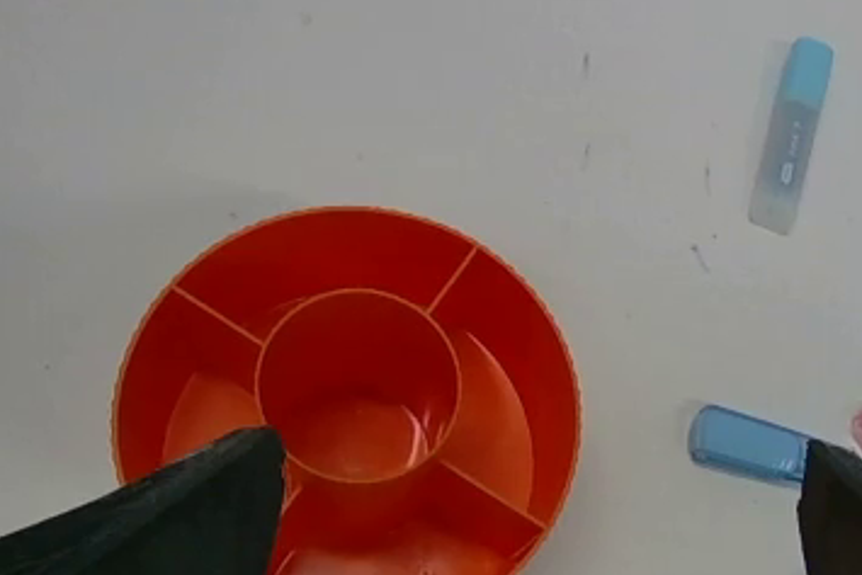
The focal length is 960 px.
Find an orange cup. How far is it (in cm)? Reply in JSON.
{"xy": [360, 372], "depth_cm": 35.4}
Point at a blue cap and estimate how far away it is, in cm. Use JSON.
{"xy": [807, 73], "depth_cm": 51.2}
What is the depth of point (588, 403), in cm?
43.0
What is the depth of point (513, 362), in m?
0.377
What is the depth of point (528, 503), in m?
0.368
